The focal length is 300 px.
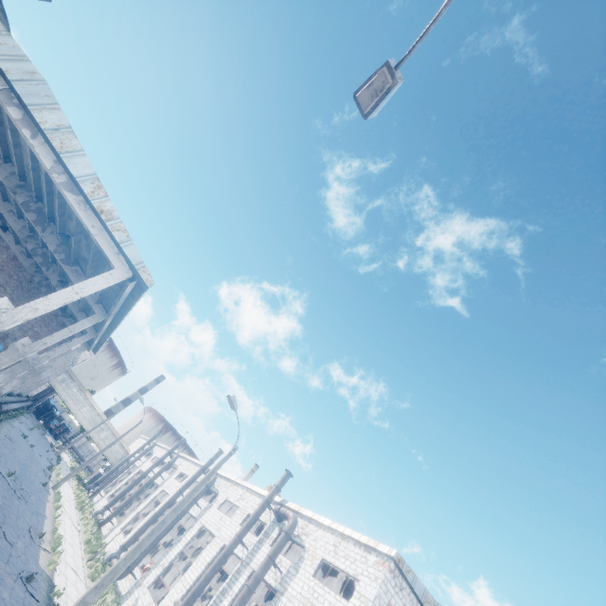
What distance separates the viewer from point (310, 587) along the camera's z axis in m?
16.3

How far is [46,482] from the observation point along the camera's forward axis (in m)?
26.3

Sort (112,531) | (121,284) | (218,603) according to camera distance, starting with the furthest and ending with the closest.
(112,531)
(218,603)
(121,284)

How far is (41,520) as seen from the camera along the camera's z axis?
1970 centimetres

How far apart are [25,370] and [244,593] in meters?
17.7

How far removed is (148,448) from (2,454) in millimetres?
30941

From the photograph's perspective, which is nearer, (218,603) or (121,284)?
(121,284)

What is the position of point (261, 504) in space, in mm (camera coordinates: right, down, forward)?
(-3056, 14931, 22484)

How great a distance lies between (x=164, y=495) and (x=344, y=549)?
29.0 meters

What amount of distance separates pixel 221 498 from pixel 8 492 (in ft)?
51.8

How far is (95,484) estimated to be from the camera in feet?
157

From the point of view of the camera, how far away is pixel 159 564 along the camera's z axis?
24453mm

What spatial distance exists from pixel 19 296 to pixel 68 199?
21076mm

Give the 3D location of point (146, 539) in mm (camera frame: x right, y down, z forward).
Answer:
(-6521, 9831, 12609)

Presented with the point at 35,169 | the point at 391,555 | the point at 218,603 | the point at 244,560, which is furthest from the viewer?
the point at 244,560

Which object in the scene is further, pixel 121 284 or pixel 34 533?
pixel 34 533

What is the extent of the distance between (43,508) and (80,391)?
130 ft

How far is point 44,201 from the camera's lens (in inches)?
531

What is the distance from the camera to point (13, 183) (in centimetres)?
1453

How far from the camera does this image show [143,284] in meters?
10.3

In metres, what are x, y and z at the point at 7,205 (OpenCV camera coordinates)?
(-18.43, -6.05, 18.88)

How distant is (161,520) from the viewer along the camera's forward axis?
1315cm

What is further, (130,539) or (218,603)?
(130,539)
